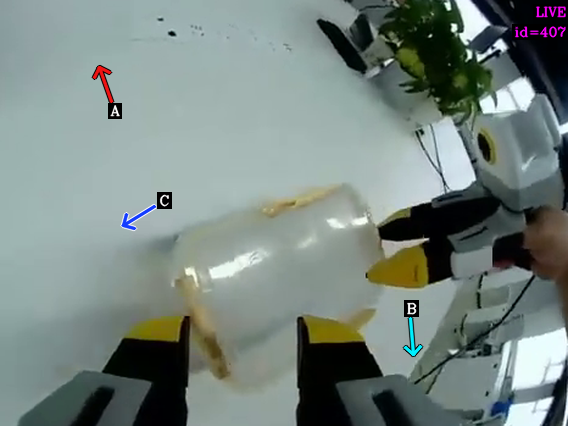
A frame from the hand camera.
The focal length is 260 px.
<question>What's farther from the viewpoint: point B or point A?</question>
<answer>point B</answer>
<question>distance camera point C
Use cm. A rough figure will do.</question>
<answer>17 cm</answer>
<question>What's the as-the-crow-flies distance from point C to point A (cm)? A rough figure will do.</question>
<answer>17 cm</answer>
